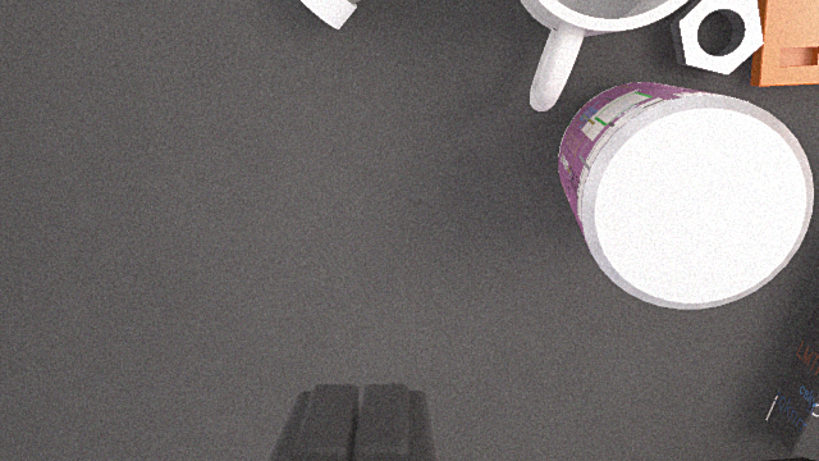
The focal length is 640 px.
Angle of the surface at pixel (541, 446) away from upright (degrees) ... 90
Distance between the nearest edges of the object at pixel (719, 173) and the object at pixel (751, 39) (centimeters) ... 1
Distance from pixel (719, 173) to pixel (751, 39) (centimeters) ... 11
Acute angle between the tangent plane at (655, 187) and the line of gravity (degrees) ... 90
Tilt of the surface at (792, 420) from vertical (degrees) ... 0
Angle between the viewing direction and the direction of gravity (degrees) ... 17
